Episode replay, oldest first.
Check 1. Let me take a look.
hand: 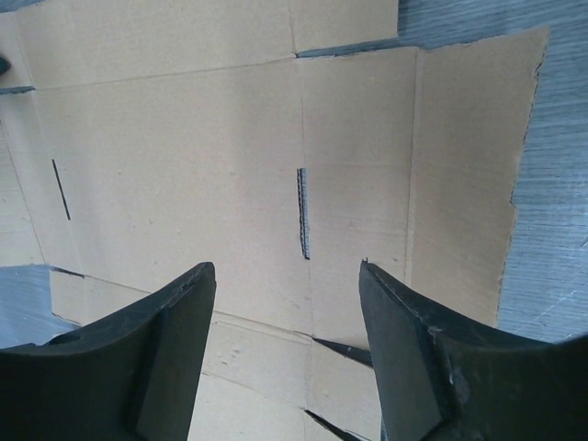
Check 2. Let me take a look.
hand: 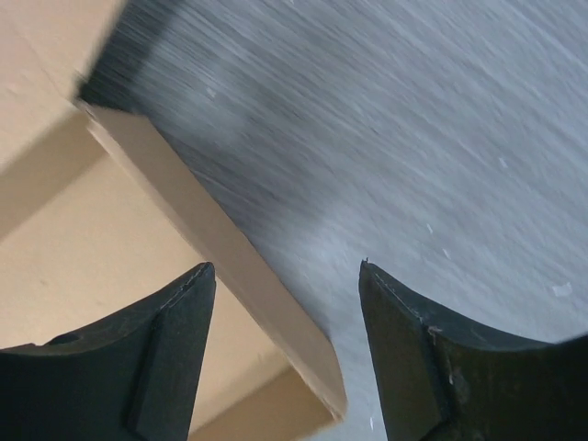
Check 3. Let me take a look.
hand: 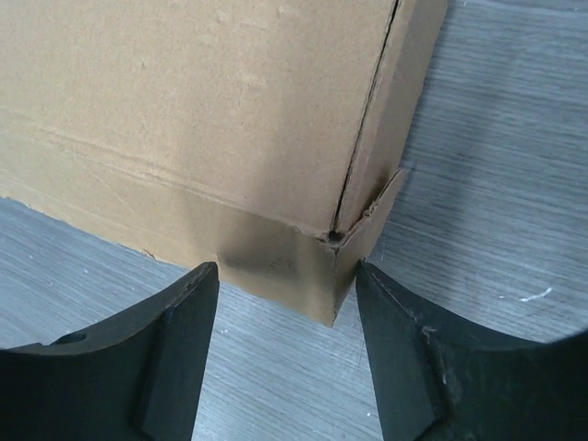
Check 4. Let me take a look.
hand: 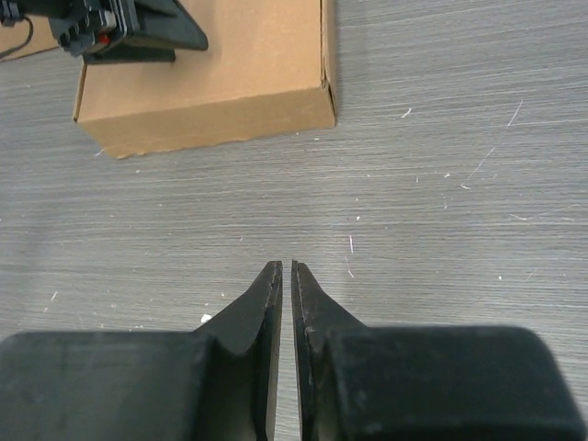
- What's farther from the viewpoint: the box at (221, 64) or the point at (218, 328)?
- I'd go with the box at (221, 64).
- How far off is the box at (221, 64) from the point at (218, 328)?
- Looks like 311 millimetres.
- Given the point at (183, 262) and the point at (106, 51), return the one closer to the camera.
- The closer one is the point at (106, 51).
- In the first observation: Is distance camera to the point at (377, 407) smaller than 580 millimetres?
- yes
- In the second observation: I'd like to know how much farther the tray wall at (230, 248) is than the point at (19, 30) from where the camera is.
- That's about 56 millimetres.
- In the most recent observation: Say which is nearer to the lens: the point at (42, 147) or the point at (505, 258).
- The point at (505, 258) sits closer.
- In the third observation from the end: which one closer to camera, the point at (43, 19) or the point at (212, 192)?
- Going with the point at (43, 19).
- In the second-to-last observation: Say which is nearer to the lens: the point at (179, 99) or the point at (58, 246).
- The point at (179, 99) is closest.
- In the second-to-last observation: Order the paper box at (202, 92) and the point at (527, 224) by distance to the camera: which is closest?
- Closer: the paper box at (202, 92)
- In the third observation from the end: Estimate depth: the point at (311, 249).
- Depth: 223 millimetres.
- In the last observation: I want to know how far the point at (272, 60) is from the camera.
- 324 millimetres.
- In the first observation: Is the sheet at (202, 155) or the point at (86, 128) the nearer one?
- The sheet at (202, 155) sits closer.
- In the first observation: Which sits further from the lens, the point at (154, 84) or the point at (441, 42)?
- The point at (154, 84) is further.
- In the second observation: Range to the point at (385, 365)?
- 110 millimetres or so.
